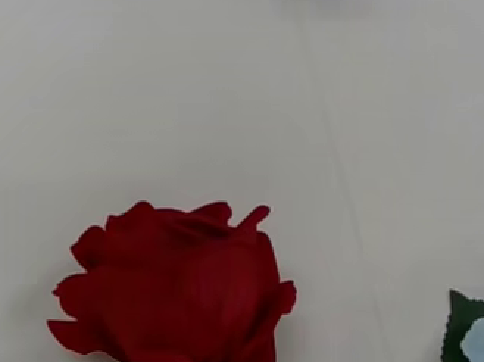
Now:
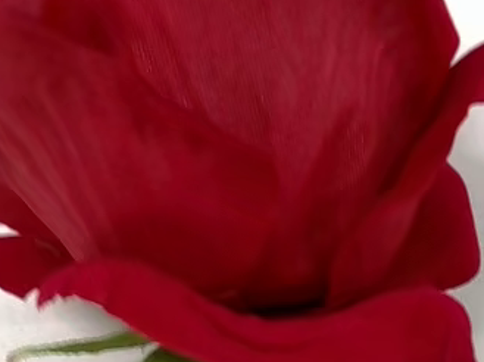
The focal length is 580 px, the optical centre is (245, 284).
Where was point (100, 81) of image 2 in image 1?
[159, 282]
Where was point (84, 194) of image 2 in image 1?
[141, 320]
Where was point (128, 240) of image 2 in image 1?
[154, 340]
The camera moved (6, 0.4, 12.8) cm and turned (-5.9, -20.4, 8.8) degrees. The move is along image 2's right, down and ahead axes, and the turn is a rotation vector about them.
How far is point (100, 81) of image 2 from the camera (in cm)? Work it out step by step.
In image 1: (159, 282)
Lens distortion: small
Without the rotation = (159, 282) rotated by (5.9, 20.4, -8.8) degrees = (363, 219)
Parallax in x = 363 - 100 = 263 px
Pixels from centre = 363 - 245 = 118 px
Depth = (focal length * move right - pixels from centre * move ahead) / parallax = (580 * 6 - 118 * 12.8) / 263 = (3480 - 1510.4) / 263 = 1969.6 / 263 = 7.5 cm
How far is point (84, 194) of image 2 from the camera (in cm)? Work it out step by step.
In image 1: (141, 320)
Lens distortion: small
Without the rotation = (141, 320) rotated by (5.9, 20.4, -8.8) degrees = (351, 259)
Parallax in x = 351 - 84 = 267 px
Pixels from centre = 351 - 245 = 106 px
Depth = (focal length * move right - pixels from centre * move ahead) / parallax = (580 * 6 - 106 * 12.8) / 267 = (3480 - 1356.8) / 267 = 2123.2 / 267 = 8.0 cm
